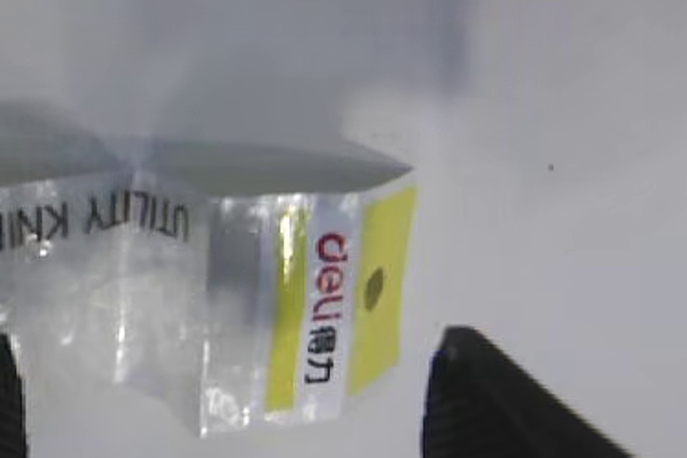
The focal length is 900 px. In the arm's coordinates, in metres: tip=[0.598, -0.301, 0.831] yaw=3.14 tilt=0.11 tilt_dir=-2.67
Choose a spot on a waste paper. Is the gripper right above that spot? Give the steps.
Waste paper: pixel (79, 288)
Spot straight below the gripper: (205, 287)
Gap right in the image ≈ -0.020 m
Gap up in the image ≈ -0.006 m
Image right, in the arm's axes = (cos(yaw), sin(yaw)) = (cos(3.14), sin(3.14)) = (-1.000, 0.002)
Image up, in the arm's axes = (-sin(yaw), cos(yaw)) = (-0.002, -1.000)
Move = gap right × image right + gap up × image up = -0.020 × (-1.000, 0.002) + (-0.006) × (-0.002, -1.000) = (0.020, 0.006) m
Goal = tip + move = (0.598, -0.301) + (0.020, 0.006) = (0.618, -0.295) m
Distance to move = √(0.020² + 0.006²) = 0.021 m
Lined up (within 0.02 m)? 0.021 ≥ 0.02, so no
